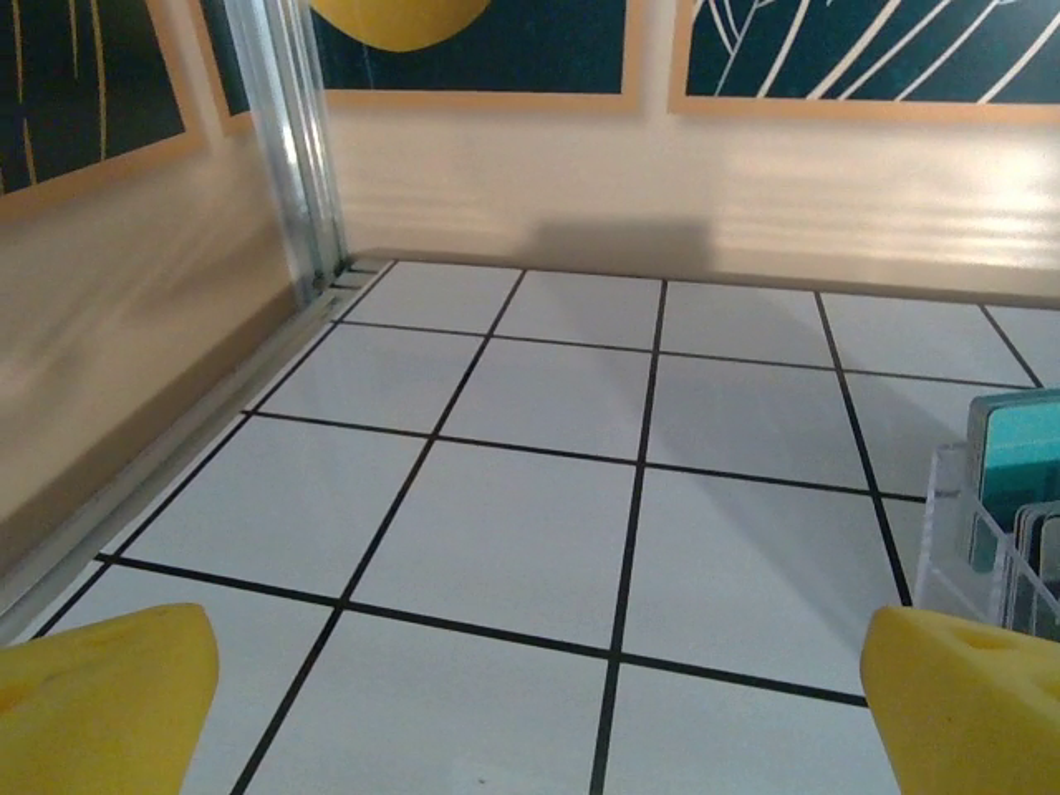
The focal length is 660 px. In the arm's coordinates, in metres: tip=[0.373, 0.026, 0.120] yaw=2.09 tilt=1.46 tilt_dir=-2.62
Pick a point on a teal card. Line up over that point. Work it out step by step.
Teal card: at (1014, 449)
Where the gripper would land: below the image
Error right in the image: about 0.147 m
Error up in the image: about 0.099 m
Image right, in the arm's axes = (cos(yaw), sin(yaw)) = (cos(2.09), sin(2.09)) = (-0.496, 0.868)
Image up, in the arm's axes = (-sin(yaw), cos(yaw)) = (-0.868, -0.496)
Move = error right * image right + error up * image up = 0.147 * (-0.496, 0.868) + 0.099 * (-0.868, -0.496) = (-0.159, 0.078) m
Target = tip + move = (0.373, 0.026) + (-0.159, 0.078) = (0.214, 0.104) m
Length of the move = sqrt((-0.159)^2 + 0.078^2) = 0.177 m
Lined up already (within 0.02 m)? 0.177 >= 0.02, so no
